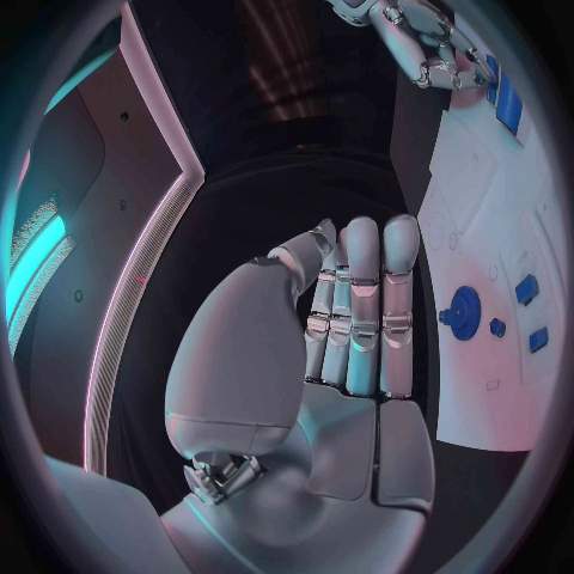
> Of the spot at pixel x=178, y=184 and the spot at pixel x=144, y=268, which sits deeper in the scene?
The spot at pixel x=178, y=184
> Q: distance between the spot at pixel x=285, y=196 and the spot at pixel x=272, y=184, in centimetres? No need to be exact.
17 centimeters
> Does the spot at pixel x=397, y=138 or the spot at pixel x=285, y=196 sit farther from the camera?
The spot at pixel x=285, y=196
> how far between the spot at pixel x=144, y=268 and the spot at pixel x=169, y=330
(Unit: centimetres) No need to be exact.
65 centimeters
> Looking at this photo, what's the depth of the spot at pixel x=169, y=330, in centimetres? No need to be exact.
78 centimeters
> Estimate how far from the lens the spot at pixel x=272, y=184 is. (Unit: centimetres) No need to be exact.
91 centimeters
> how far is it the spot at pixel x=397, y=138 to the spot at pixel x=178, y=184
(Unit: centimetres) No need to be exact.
171 centimeters
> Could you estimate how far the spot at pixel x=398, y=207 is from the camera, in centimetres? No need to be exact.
54 centimeters
